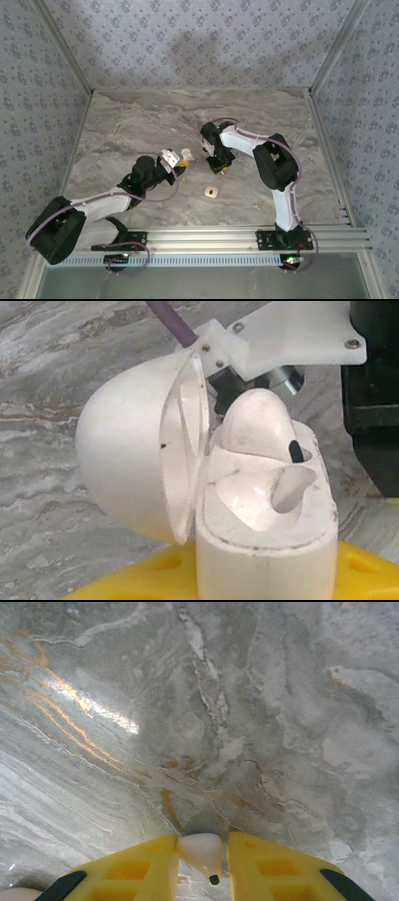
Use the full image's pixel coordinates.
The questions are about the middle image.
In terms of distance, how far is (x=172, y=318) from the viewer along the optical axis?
182 millimetres

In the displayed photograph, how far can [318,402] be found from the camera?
0.30 meters

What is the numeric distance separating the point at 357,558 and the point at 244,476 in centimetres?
2.4

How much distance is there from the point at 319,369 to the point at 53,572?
206mm

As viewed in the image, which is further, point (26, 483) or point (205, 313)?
point (205, 313)

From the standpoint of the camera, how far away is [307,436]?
89mm

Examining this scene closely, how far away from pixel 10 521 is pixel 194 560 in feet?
0.75

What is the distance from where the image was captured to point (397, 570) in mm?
74

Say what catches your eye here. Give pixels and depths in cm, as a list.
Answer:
- white charging case (262, 557): 5.9 cm

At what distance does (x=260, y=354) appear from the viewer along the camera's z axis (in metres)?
0.19

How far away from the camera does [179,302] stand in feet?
1.32

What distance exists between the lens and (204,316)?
1.266 ft

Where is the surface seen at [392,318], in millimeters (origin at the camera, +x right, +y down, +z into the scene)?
(70, -48, 162)

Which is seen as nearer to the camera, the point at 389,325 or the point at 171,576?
the point at 171,576

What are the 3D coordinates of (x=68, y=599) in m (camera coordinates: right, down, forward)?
(-0.018, 0.021, 0.072)

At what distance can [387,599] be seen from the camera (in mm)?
70

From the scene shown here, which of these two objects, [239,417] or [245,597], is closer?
[245,597]

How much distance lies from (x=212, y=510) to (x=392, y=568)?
0.102 feet
